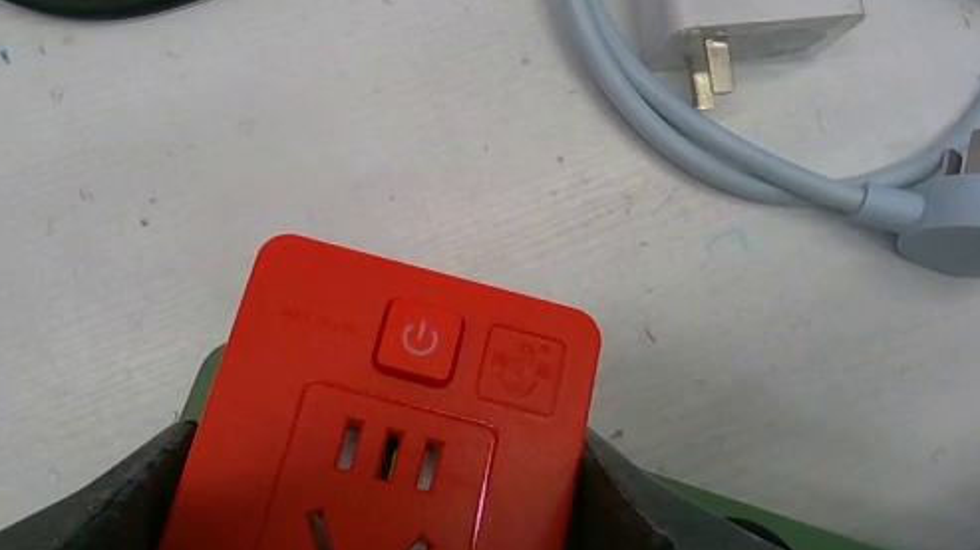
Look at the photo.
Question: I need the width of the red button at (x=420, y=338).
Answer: 12 mm

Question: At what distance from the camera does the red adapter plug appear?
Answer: 119 mm

